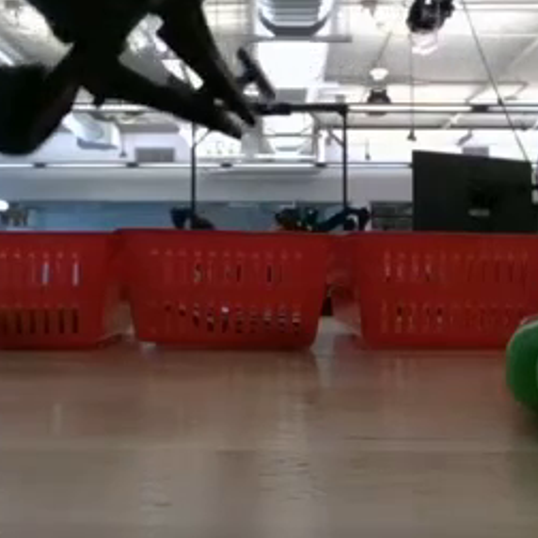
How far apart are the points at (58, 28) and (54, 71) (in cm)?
3.7
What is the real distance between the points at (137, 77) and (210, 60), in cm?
3.7
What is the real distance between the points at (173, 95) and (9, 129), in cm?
8.4
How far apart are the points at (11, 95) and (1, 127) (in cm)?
1.7
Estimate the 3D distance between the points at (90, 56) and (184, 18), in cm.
5.2
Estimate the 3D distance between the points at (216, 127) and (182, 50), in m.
0.05
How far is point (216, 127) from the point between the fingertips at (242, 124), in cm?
1.7
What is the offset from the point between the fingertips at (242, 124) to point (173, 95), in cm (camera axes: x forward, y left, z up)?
-2.7, 3.3, 1.2
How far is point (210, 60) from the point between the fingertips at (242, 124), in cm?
4.6
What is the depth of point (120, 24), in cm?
35.5
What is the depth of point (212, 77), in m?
0.35
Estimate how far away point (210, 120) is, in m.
0.37
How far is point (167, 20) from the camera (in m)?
0.33
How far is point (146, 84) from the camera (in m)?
0.35
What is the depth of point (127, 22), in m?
0.35
